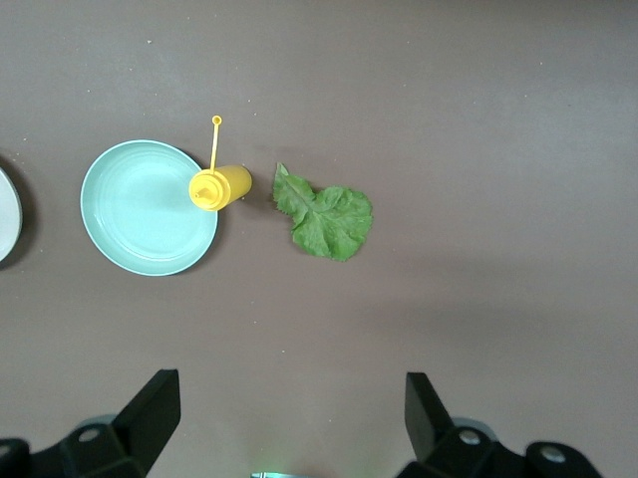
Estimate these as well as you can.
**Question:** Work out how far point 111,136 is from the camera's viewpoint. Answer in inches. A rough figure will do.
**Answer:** 22 in

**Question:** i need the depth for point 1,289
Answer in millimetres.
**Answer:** 610 mm

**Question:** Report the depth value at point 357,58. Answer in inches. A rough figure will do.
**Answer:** 21 in

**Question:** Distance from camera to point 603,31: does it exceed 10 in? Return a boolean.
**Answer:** True

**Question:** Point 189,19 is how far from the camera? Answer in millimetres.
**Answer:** 521 mm

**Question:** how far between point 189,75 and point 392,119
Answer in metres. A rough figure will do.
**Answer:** 0.29 m

